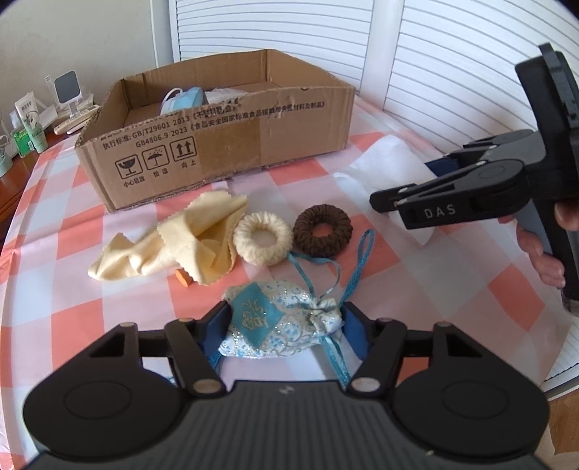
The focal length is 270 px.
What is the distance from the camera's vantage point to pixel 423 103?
0.358 metres

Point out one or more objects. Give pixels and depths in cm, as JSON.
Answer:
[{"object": "cream scrunchie", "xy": [242, 245], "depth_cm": 17.7}, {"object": "open cardboard box", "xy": [224, 144], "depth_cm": 21.4}, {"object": "blue embroidered drawstring pouch", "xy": [274, 325], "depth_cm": 13.3}, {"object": "crumpled yellow cloth", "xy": [180, 238], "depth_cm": 15.6}, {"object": "brown scrunchie", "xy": [341, 230], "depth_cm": 19.6}]

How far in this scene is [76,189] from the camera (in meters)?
0.240

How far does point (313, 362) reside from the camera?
143mm

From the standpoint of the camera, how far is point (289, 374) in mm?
139

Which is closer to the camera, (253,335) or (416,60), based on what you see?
(253,335)

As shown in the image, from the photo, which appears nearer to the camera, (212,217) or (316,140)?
(212,217)

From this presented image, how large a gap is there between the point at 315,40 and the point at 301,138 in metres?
0.379

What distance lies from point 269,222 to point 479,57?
390mm

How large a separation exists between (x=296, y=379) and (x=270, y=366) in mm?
17

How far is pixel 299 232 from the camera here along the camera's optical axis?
0.634 ft

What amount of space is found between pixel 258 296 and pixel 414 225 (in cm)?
10.4

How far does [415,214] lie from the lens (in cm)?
15.2

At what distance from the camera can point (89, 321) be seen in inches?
5.97

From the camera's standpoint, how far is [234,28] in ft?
1.752

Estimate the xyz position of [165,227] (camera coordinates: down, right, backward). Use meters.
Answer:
(-0.010, -0.078, -0.162)

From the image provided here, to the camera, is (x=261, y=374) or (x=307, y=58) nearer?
(x=261, y=374)

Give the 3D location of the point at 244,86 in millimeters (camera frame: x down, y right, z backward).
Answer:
(-259, -70, -390)
